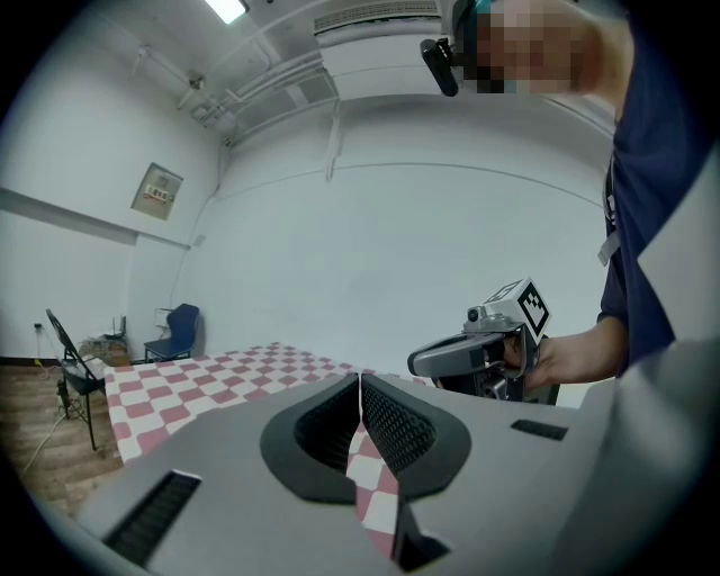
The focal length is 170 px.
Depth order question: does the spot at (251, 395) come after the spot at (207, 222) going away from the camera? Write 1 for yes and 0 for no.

0

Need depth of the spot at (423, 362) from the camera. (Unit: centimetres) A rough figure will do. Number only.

16

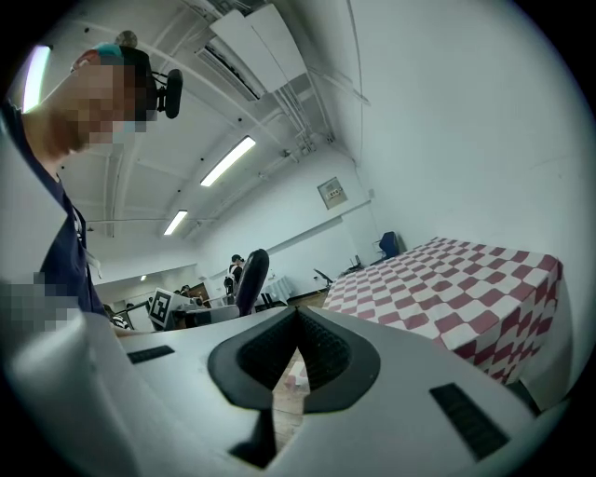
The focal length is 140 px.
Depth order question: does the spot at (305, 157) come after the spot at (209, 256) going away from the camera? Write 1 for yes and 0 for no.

0

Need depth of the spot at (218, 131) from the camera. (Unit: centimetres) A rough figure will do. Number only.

182

